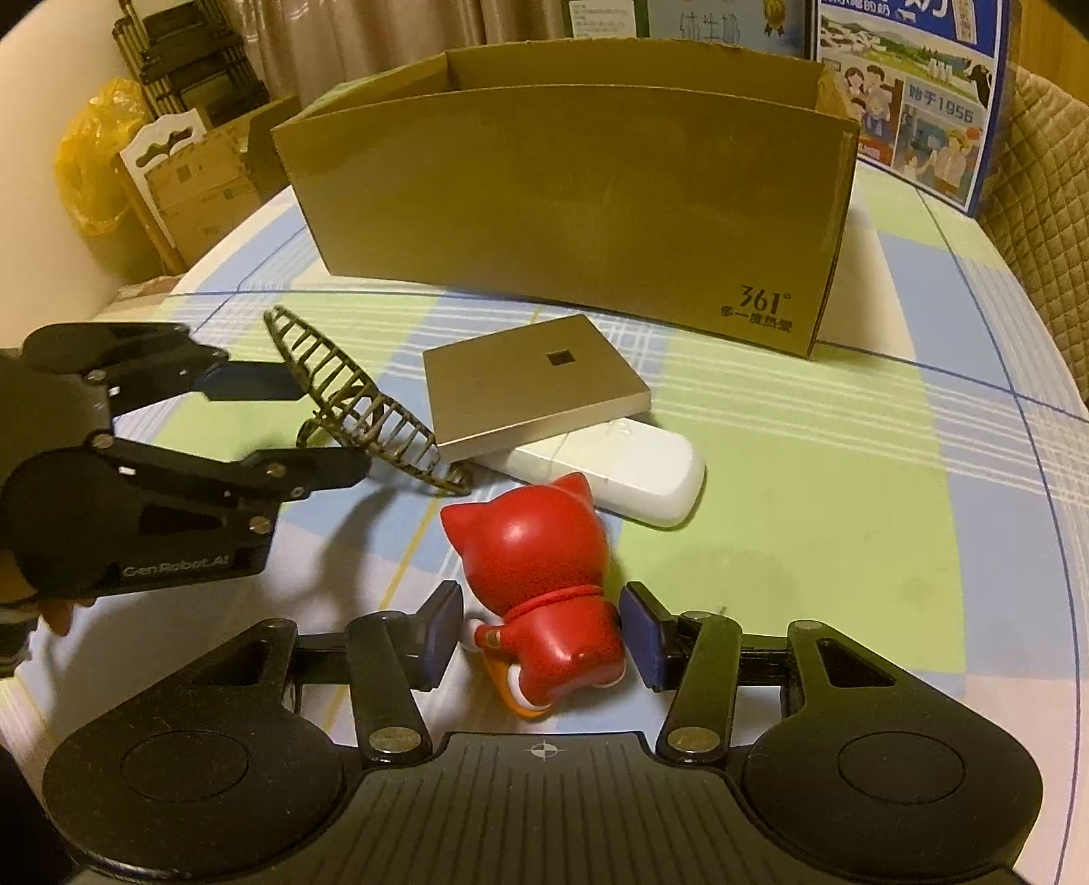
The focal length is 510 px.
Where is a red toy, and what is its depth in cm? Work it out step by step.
Pixel: (535, 548)
Opposite edges: (513, 489), (565, 694)
Span in the image = √((565 − 513)² + (694 − 489)²) = 211 px
Physical span ≈ 5.4 cm
Distance from the camera = focal length × physical span ÷ span in the image = 510 × 5.4 ÷ 211 = 13.1 cm
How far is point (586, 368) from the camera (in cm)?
21.5
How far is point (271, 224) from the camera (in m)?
0.445
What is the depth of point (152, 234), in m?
0.992
